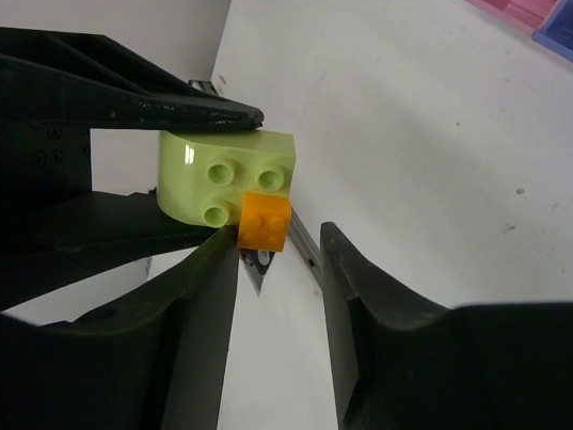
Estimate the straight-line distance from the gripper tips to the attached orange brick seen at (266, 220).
Roughly 0.013 meters.

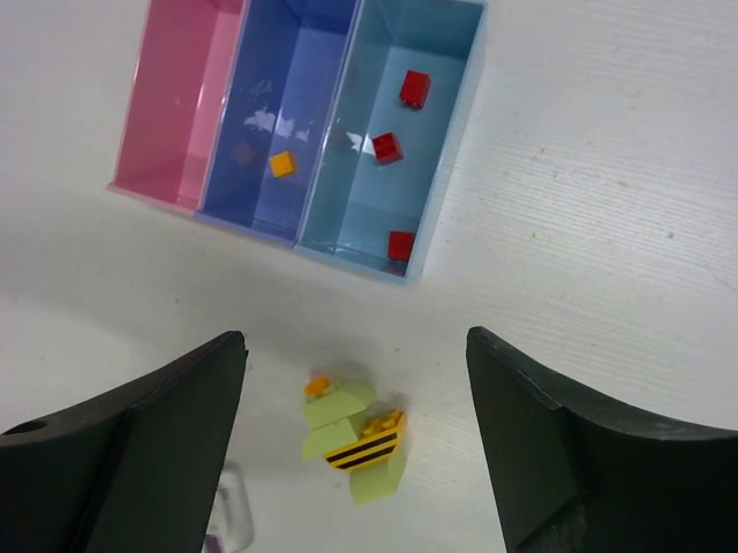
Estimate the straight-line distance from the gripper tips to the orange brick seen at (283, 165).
Roughly 0.236 meters.

